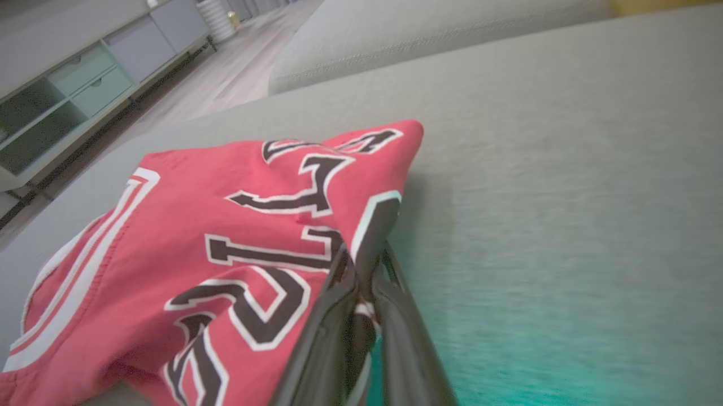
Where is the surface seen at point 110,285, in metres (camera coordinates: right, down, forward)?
(-0.111, 0.026, 0.119)

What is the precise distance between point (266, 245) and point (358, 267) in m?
0.043

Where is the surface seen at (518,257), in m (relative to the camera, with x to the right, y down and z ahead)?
(0.057, 0.012, 0.101)

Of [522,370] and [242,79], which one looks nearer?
[522,370]

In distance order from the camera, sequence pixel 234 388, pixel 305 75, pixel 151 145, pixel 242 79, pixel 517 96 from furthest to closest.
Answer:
1. pixel 242 79
2. pixel 305 75
3. pixel 151 145
4. pixel 517 96
5. pixel 234 388

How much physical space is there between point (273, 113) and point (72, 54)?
2.247m

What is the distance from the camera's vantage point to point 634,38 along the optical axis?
0.169 meters

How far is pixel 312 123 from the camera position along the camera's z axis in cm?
22.0

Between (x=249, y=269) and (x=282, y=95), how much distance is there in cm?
26.1

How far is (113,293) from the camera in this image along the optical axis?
0.389ft

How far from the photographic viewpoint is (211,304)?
0.103 meters

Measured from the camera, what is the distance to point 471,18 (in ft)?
1.221

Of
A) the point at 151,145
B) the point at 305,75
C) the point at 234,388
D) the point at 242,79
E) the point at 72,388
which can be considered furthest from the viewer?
the point at 242,79

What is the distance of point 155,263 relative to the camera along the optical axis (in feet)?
0.386

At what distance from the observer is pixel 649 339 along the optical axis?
7.6cm

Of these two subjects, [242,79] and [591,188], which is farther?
[242,79]

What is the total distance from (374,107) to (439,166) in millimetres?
89

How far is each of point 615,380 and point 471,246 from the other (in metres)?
0.057

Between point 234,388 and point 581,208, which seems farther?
point 581,208

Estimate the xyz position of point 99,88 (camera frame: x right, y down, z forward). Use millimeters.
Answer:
(-1673, -877, 1691)

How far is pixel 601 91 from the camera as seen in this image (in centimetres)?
14.1

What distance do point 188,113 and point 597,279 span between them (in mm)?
2024

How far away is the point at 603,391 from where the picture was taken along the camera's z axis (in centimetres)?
7.2
